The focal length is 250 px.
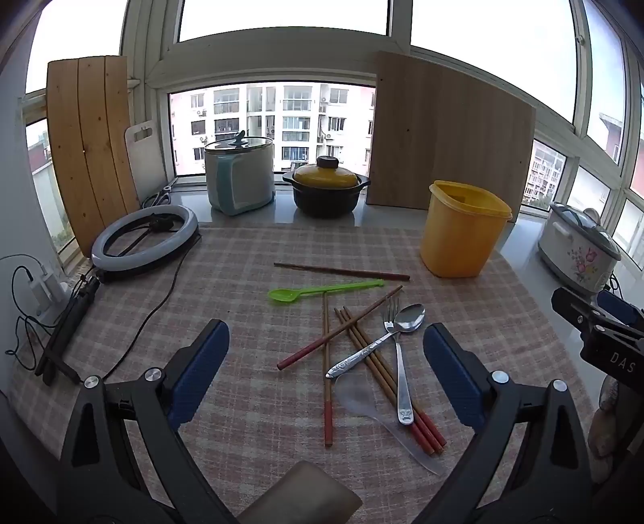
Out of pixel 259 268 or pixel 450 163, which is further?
pixel 450 163

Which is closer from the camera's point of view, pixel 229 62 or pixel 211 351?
pixel 211 351

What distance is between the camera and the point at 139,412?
0.04 metres

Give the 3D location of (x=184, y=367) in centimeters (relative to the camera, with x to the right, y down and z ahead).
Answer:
(-4.7, 3.8, 6.9)

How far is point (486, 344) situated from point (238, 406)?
0.33m

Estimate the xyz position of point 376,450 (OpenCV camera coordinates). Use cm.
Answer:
(5.1, 18.6, 17.9)

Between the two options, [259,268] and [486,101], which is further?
[486,101]

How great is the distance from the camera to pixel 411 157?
1.879 feet

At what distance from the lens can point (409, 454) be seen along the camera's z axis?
0.17m

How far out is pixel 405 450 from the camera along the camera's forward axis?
177 mm

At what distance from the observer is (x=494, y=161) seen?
22.35 inches

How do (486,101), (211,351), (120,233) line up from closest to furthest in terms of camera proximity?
(211,351) → (120,233) → (486,101)

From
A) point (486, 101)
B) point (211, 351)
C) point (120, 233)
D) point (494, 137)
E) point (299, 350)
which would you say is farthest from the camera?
point (494, 137)

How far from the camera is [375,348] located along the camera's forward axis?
0.912 ft

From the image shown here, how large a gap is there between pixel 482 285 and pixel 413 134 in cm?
39.9

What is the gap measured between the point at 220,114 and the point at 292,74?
9.67 inches

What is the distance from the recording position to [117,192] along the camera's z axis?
1.434 ft

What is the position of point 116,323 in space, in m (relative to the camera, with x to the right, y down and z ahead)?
(-0.304, 0.100, 0.259)

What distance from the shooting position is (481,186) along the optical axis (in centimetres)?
60.8

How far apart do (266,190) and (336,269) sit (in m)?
0.29

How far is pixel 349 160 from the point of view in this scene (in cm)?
71.2

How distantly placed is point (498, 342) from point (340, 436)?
261 mm

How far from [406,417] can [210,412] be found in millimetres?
199
